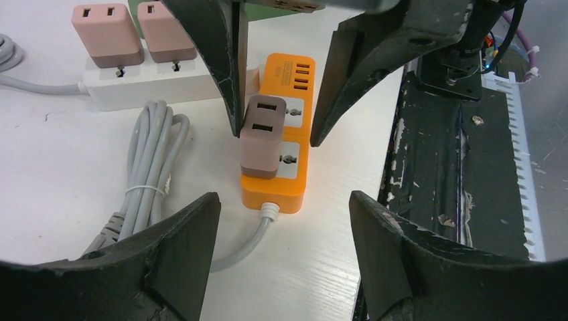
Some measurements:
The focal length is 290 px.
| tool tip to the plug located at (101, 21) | 21.2 cm |
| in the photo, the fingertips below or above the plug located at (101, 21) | below |
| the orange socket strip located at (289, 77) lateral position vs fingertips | 0.3 cm right |
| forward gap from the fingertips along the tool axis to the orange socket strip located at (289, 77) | 15.5 cm |
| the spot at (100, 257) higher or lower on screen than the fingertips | lower |
